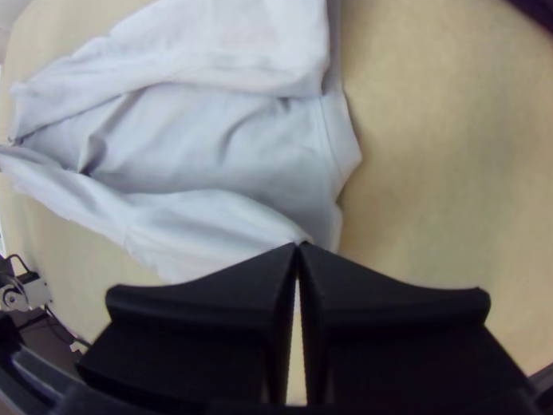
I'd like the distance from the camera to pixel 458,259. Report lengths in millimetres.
187 millimetres
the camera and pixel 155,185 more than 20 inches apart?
no
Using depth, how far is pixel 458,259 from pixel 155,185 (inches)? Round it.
11 inches
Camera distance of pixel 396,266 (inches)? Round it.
8 inches
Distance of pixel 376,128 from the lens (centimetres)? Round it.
19 centimetres
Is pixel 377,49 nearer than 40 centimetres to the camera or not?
yes
